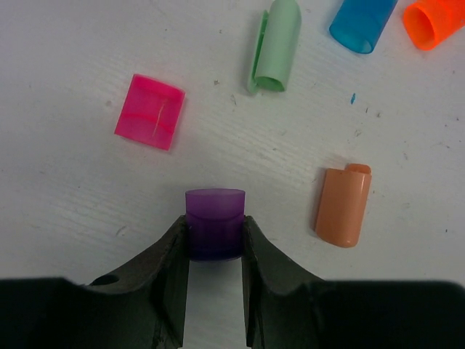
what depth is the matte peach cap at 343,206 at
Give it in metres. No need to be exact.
approx. 0.14 m
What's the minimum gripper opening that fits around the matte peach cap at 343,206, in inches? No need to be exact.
approx. 1 in
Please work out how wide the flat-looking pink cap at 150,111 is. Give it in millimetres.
approx. 26 mm
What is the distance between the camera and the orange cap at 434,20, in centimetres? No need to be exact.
approx. 15 cm
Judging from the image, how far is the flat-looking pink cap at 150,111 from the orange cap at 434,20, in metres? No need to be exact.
approx. 0.15 m
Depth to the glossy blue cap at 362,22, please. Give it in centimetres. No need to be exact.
approx. 15 cm
